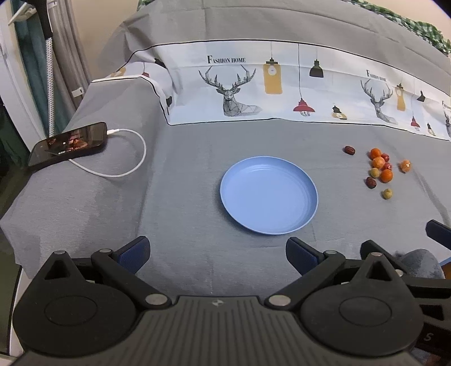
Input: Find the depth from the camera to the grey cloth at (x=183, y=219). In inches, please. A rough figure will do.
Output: Estimated at 16 inches.
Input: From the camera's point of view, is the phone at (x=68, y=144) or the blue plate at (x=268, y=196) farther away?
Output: The blue plate is further.
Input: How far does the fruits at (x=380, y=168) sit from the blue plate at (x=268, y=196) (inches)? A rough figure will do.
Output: Close to 14 inches.
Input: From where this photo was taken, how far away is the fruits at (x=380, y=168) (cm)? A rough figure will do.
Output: The depth is 45 centimeters.
